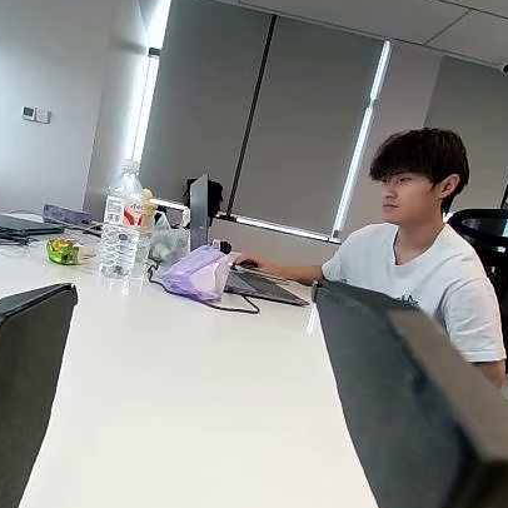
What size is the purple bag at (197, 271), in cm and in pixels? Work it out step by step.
Real span ≈ 9.7 cm
Edge pixels: (176, 264), (226, 280)
Apparent span = √((226 − 176)² + (280 − 264)²) = 52 px
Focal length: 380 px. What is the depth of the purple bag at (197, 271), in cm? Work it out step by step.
Distance from the camera = focal length × real span / apparent span = 380 × 9.7 / 52 = 70.9 cm
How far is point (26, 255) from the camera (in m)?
0.738
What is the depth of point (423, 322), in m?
0.070
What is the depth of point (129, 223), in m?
0.687
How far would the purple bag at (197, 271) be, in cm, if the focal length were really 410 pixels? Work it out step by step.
Distance from the camera = focal length × real span / apparent span = 410 × 9.7 / 52 = 76.5 cm
